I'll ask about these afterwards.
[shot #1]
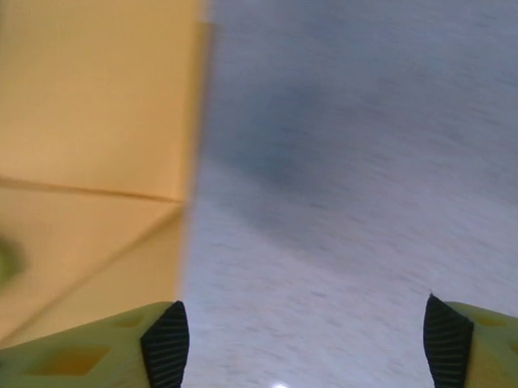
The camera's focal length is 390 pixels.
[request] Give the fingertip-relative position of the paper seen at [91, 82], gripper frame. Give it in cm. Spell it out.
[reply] nine centimetres left, then three centimetres up, then ten centimetres forward
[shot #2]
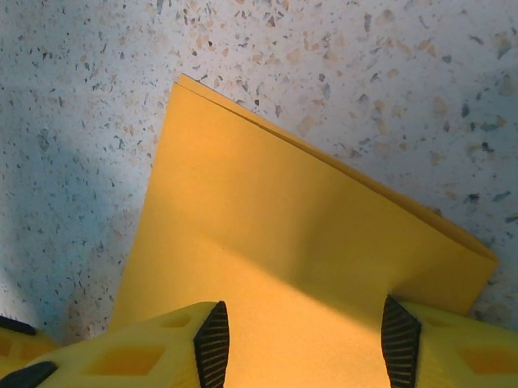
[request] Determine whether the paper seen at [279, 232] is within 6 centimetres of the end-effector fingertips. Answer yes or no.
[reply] yes
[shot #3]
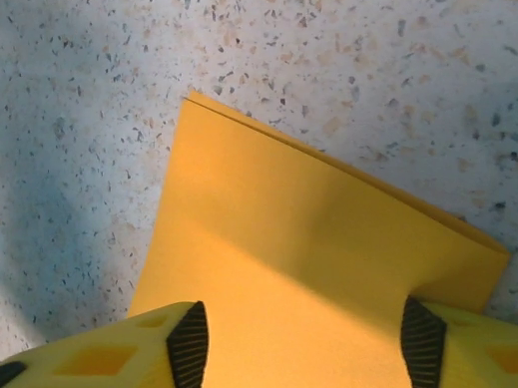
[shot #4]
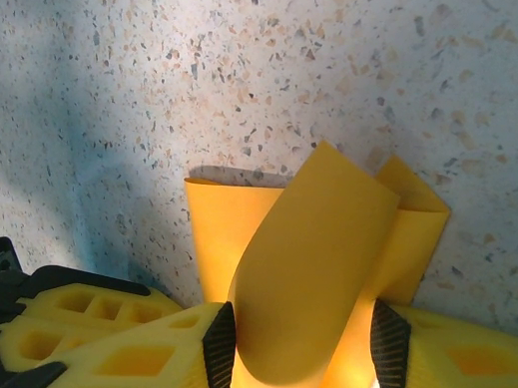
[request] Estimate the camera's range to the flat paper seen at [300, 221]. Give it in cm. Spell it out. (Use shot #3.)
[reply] ten centimetres
